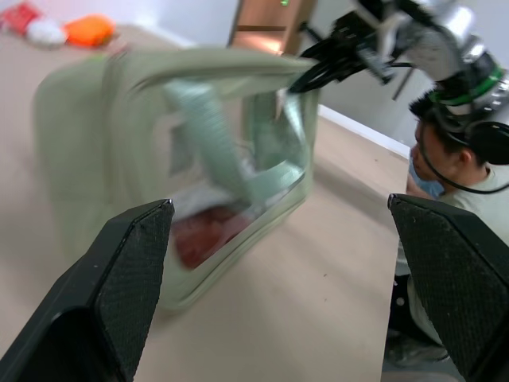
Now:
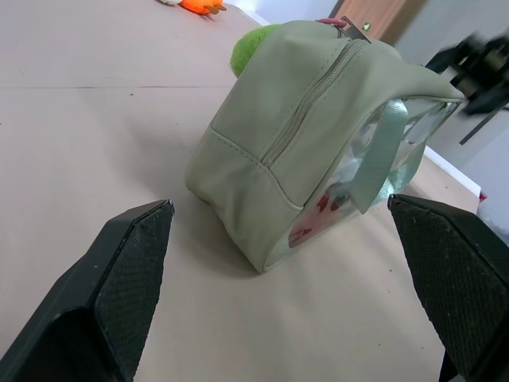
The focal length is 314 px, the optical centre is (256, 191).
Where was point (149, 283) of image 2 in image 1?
on the gripper
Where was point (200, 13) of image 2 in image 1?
[93, 45]
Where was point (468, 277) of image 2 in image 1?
on the gripper
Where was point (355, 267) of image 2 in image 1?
[287, 286]
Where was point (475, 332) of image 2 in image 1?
on the gripper
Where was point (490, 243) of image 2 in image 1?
on the gripper
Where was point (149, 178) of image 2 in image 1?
[45, 268]
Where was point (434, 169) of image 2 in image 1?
[362, 143]
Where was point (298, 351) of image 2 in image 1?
out of view
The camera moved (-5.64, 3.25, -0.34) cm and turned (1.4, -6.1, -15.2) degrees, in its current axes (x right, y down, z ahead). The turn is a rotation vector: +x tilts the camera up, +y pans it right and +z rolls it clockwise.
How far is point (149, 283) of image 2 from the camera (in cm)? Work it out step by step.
Same point in image 1: it moves with the camera, so can't triangulate
Estimated depth ≈ 8.1 cm
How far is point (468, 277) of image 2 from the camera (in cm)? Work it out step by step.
Same point in image 1: it moves with the camera, so can't triangulate
Estimated depth ≈ 6.6 cm
